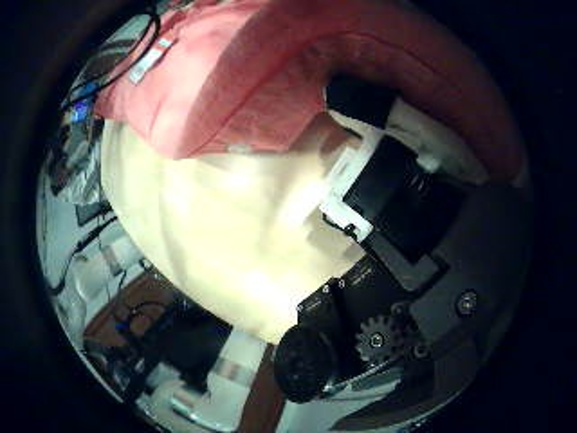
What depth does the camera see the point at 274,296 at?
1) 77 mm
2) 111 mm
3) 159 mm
3

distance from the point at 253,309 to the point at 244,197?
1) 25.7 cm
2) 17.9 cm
2

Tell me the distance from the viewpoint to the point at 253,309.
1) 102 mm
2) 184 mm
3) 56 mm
2

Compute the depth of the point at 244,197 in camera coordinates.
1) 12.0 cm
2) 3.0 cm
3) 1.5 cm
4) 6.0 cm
1

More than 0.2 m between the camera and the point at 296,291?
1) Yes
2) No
2

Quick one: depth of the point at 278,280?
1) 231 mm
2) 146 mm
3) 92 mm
2

